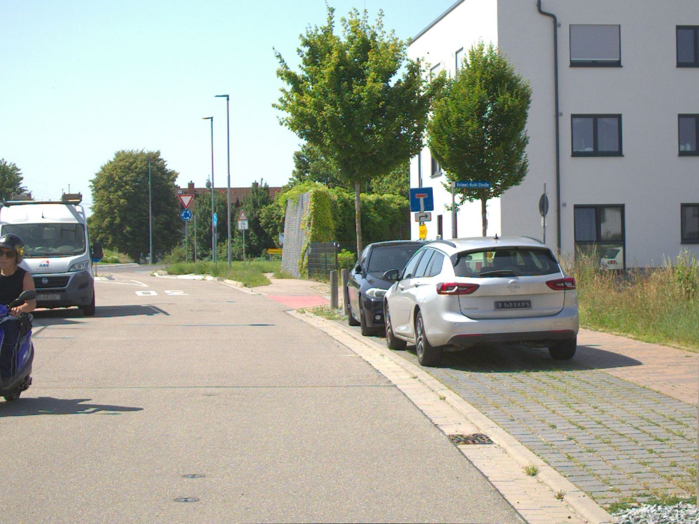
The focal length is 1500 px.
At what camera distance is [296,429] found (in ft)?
40.4

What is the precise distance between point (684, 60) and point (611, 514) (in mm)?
41077

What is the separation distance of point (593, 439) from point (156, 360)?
8.92 m

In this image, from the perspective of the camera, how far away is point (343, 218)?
62666mm

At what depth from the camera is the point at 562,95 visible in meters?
47.2

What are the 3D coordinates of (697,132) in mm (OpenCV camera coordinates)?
(11161, -4129, 47883)

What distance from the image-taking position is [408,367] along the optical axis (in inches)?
718

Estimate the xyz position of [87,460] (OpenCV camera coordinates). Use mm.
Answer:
(-1836, 1386, 10502)

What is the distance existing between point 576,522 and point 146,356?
12285 millimetres

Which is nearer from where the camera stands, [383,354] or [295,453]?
[295,453]

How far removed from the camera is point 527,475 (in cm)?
993

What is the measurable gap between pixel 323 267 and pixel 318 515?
52556 mm

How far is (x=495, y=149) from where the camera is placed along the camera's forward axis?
37.6 metres

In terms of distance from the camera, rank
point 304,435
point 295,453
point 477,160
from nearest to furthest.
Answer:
point 295,453, point 304,435, point 477,160

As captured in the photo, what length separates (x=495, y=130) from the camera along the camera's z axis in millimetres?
37029

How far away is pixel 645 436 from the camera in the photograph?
37.2 ft

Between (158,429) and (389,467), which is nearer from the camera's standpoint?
(389,467)

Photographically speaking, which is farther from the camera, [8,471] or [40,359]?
[40,359]

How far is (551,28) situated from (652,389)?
3391 centimetres

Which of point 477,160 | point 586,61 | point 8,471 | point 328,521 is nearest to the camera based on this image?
point 328,521

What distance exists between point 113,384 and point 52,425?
3.50 metres

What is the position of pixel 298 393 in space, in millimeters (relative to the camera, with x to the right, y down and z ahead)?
(-511, 1314, 15090)

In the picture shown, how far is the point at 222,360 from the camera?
62.8 feet
